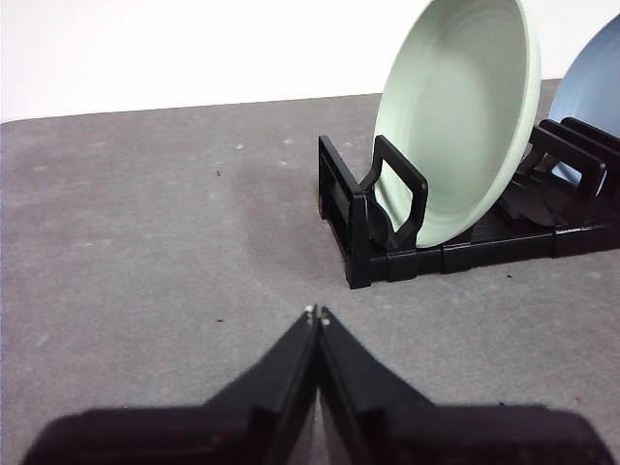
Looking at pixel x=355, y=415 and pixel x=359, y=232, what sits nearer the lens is pixel x=355, y=415.
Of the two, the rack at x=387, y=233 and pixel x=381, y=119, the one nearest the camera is the rack at x=387, y=233.
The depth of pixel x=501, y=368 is 10 in.
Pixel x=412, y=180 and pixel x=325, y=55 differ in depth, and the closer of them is pixel x=412, y=180.
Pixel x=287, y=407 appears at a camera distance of 3 in.
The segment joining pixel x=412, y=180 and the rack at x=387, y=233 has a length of 2 in.
